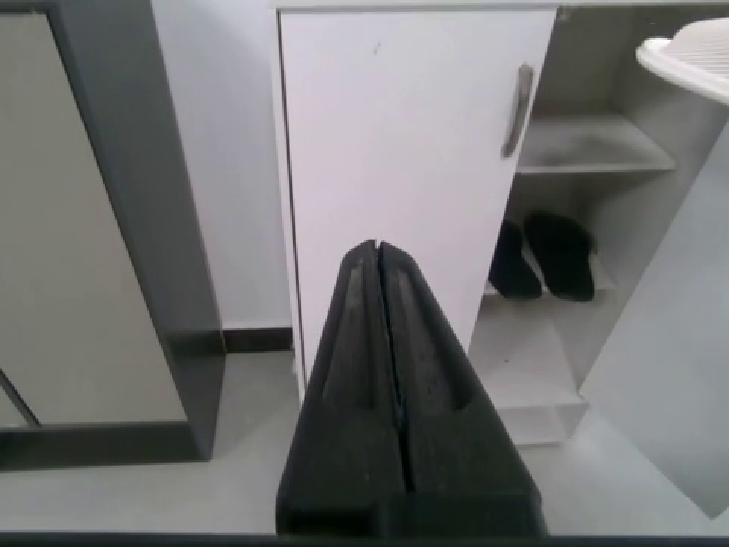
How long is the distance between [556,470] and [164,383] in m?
0.773

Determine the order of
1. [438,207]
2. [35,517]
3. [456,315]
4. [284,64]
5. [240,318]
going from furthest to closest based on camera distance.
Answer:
[240,318], [35,517], [456,315], [438,207], [284,64]

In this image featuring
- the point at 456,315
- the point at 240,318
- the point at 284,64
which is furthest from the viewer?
the point at 240,318

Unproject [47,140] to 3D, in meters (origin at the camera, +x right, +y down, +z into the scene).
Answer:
(-0.334, -0.140, 0.508)

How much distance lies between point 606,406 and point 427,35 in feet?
2.399

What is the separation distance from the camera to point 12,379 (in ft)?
2.515

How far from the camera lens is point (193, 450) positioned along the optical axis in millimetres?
959

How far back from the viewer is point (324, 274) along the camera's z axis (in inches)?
26.42

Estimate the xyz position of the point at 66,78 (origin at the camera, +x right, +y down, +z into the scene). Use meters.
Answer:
(-0.289, -0.189, 0.468)

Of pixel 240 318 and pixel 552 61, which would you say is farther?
pixel 240 318

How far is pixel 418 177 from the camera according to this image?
59.3 centimetres

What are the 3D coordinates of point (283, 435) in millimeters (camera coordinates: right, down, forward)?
(-175, 342, 1046)

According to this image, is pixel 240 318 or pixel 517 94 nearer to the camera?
pixel 517 94

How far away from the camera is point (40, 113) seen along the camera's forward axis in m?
0.488

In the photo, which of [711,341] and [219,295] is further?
[219,295]

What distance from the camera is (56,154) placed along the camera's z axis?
1.698 ft

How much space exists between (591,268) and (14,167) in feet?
2.847

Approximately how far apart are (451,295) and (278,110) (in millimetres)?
364

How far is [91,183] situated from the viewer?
21.42 inches

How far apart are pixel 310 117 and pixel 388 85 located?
0.281 feet

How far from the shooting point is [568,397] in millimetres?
979

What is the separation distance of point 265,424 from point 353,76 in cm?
79.0

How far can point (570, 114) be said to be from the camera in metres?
0.816
